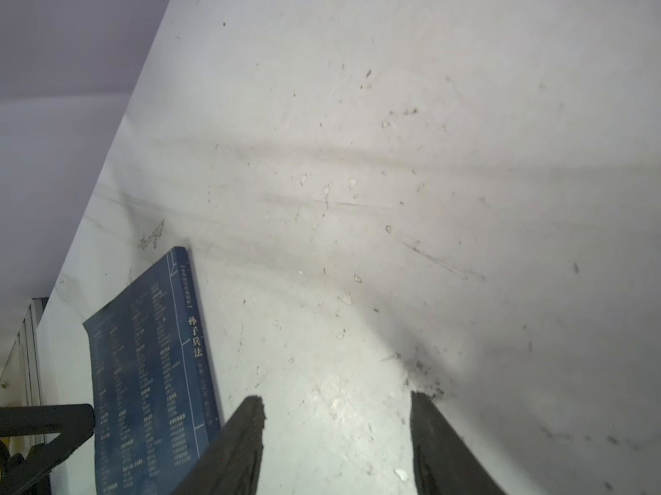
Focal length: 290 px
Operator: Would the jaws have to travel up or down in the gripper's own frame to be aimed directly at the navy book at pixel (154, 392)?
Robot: down
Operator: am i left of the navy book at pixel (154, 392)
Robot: no
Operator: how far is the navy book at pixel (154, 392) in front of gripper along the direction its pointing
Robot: approximately 0.073 m
